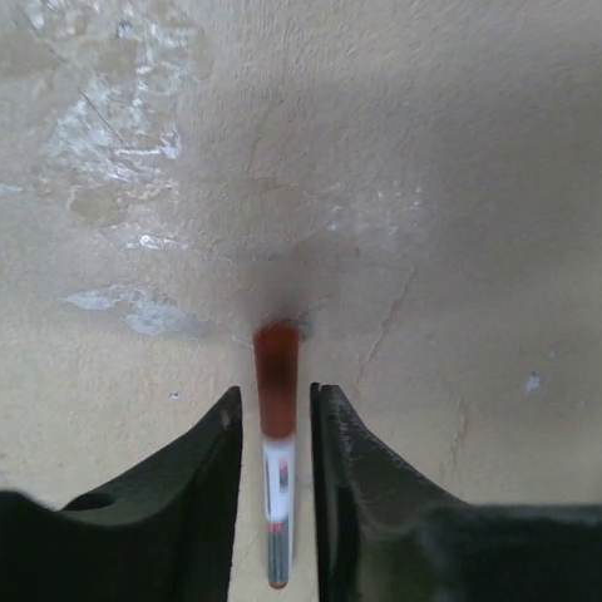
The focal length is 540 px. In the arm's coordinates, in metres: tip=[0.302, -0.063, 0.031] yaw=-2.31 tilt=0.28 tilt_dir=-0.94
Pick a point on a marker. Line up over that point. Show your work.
Marker: pixel (276, 337)
Going straight down, the gripper lands at: (287, 360)
Error right in the image ≈ -0.002 m
Error up in the image ≈ 0.007 m
Image right, in the arm's axes = (cos(yaw), sin(yaw)) = (cos(-2.31), sin(-2.31)) = (-0.674, -0.739)
Image up, in the arm's axes = (-sin(yaw), cos(yaw)) = (0.739, -0.674)
Move = error right · image right + error up · image up = -0.002 · (-0.674, -0.739) + 0.007 · (0.739, -0.674) = (0.007, -0.003) m
New position = tip + move = (0.302, -0.063) + (0.007, -0.003) = (0.309, -0.066) m
Length of the move = √(0.007² + (-0.003)²) = 0.008 m
Already lined up (within 0.02 m)? 0.008 < 0.02, so yes
